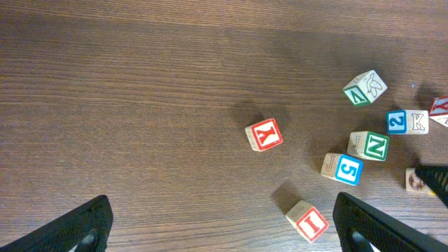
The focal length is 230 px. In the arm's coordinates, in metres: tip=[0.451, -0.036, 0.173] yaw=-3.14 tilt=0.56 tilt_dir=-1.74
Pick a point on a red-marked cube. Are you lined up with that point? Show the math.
Red-marked cube: pixel (263, 134)
Spot straight below the gripper: (208, 169)
Error right in the picture ≈ 0.059 m
Error up in the picture ≈ 0.042 m
Picture right, in the arm's axes = (cos(yaw), sin(yaw)) = (cos(-3.14), sin(-3.14)) = (-1.000, -0.002)
Picture up, in the arm's axes = (-sin(yaw), cos(yaw)) = (0.002, -1.000)
Move = error right * picture right + error up * picture up = 0.059 * (-1.000, -0.002) + 0.042 * (0.002, -1.000) = (-0.059, -0.042) m
New position = tip + move = (0.451, -0.036) + (-0.059, -0.042) = (0.392, -0.078) m
Distance to move = sqrt((-0.059)^2 + (-0.042)^2) = 0.072 m
Lined up (within 0.02 m)? 0.072 >= 0.02, so no
